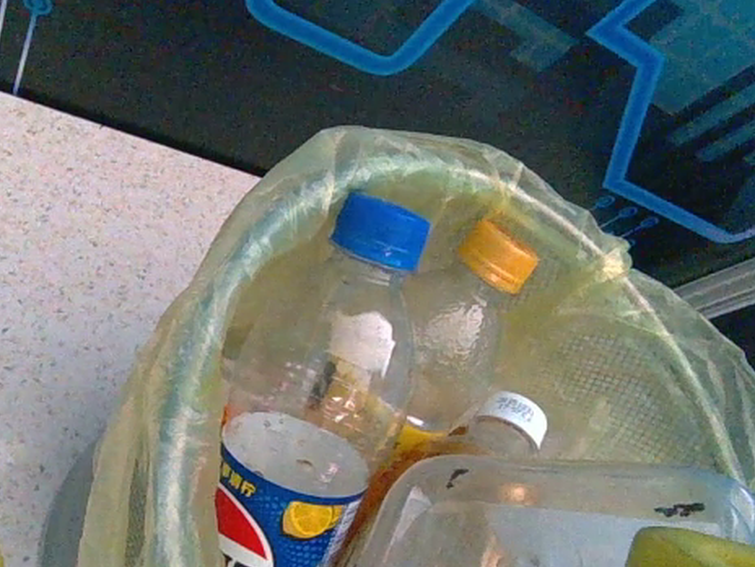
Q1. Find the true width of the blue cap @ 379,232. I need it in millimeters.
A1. Approx. 20 millimeters

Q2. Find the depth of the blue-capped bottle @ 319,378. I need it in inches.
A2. Approx. 8.5 inches

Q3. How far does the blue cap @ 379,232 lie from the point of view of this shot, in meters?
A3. Approx. 0.203 meters

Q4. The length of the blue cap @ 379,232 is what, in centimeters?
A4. Approx. 2.9 centimeters

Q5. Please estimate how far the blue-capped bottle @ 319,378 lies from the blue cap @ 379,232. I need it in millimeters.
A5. Approx. 53 millimeters

